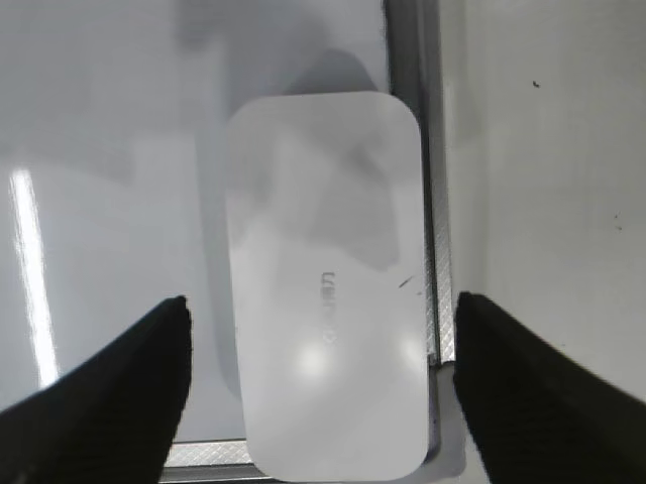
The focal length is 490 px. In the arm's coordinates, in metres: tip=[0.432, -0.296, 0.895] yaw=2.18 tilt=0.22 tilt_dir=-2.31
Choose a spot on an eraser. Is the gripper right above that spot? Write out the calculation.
Eraser: at (323, 292)
Where the gripper would land: (323, 284)
Error right in the picture ~ 0.000 m
Error up in the picture ~ -0.003 m
Picture right, in the arm's axes = (cos(yaw), sin(yaw)) = (cos(2.18), sin(2.18)) = (-0.572, 0.820)
Picture up, in the arm's axes = (-sin(yaw), cos(yaw)) = (-0.820, -0.572)
Move = error right * picture right + error up * picture up = 0.000 * (-0.572, 0.820) + (-0.003) * (-0.820, -0.572) = (0.002, 0.002) m
Target = tip + move = (0.432, -0.296) + (0.002, 0.002) = (0.434, -0.294) m
Length of the move = sqrt(0.002**2 + 0.002**2) = 0.003 m
Lined up (within 0.02 m)? 0.003 < 0.02, so yes
